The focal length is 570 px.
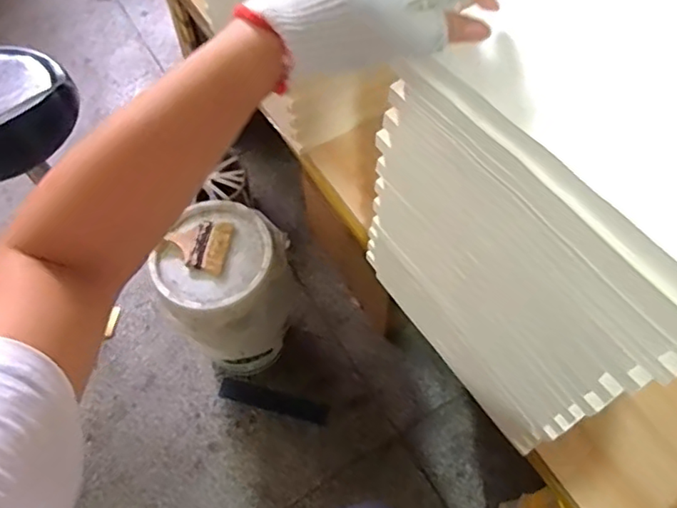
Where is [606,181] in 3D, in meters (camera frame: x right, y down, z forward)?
(0.164, -0.044, 0.348)

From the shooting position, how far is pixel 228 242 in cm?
113.6

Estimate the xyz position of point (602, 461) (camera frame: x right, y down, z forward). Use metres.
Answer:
(0.276, 0.217, 0.596)

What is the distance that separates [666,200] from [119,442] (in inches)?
54.21

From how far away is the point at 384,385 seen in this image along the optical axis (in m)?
1.45

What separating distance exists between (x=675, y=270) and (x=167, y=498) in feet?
4.39

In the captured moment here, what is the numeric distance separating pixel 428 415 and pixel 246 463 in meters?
0.47

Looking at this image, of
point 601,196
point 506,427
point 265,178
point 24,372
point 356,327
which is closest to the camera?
point 24,372

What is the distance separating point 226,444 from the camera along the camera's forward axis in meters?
1.41

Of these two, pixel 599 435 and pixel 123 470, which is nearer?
pixel 599 435

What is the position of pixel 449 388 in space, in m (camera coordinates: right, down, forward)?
(0.288, 0.348, 1.473)

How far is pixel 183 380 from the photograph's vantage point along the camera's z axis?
4.839 ft

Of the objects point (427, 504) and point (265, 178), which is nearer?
point (427, 504)

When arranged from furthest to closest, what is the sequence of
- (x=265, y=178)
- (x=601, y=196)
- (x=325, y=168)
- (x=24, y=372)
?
(x=265, y=178), (x=325, y=168), (x=601, y=196), (x=24, y=372)

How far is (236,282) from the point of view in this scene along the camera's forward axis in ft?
3.60

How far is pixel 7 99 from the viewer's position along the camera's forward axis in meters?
1.20

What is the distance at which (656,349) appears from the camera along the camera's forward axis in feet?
1.13

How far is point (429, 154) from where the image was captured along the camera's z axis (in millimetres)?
450

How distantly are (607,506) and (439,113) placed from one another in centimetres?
44.5

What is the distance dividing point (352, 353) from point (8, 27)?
178.0 cm

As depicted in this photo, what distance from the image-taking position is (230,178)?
61.54 inches

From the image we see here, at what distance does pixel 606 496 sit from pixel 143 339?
4.039 feet
